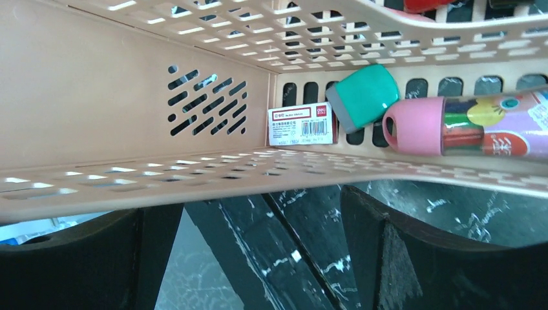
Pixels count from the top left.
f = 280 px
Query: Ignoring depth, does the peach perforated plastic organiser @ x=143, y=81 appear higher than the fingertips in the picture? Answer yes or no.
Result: yes
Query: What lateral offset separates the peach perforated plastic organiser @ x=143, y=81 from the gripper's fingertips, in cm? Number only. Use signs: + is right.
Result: -8.6
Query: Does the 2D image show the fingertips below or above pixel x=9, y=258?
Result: above
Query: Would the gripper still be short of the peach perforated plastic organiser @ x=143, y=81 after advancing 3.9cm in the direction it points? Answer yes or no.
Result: yes
